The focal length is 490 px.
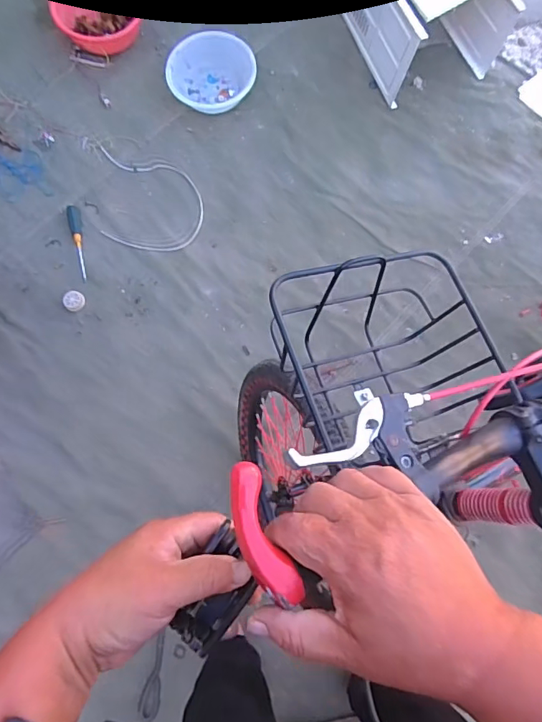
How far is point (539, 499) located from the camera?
1.328 feet

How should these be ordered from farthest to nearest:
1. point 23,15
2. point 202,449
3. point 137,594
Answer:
1. point 23,15
2. point 202,449
3. point 137,594

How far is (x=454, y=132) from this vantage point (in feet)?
4.42

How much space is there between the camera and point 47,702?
0.28 metres

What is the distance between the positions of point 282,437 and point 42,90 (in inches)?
44.70

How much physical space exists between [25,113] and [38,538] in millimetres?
1087

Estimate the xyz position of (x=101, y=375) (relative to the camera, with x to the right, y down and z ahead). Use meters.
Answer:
(-0.414, 0.036, 1.186)

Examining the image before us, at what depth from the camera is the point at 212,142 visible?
132.2 cm

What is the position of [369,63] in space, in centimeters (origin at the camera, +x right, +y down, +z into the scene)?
(27.9, -84.3, 137.3)

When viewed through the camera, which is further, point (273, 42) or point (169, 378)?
point (273, 42)

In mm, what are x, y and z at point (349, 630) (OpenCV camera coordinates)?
(42, 142, 257)

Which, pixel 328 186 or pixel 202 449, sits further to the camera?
pixel 328 186

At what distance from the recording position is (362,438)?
0.34m

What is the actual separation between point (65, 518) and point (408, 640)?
107.2 cm

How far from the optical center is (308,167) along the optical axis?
1.32m

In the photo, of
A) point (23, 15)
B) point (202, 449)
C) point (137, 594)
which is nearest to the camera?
point (137, 594)

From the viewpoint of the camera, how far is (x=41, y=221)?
124.6cm

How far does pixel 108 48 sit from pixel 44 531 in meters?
1.27

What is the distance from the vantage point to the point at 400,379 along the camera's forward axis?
47.32 inches

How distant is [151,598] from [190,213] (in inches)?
44.60

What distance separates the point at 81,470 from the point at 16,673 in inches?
36.14

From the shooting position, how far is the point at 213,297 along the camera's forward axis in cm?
124.6
